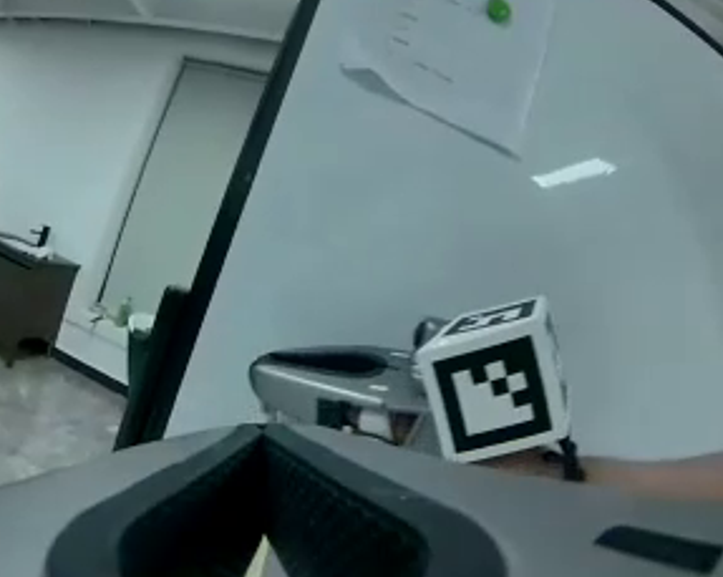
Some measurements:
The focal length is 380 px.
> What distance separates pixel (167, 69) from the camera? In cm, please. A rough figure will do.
242 cm
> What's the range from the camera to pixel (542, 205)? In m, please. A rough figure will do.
0.38 m
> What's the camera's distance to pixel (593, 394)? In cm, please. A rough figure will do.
40 cm
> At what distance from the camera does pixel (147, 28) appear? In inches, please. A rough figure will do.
93 in
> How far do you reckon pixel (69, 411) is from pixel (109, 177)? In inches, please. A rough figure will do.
68 in
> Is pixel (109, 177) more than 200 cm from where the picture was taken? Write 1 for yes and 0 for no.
1
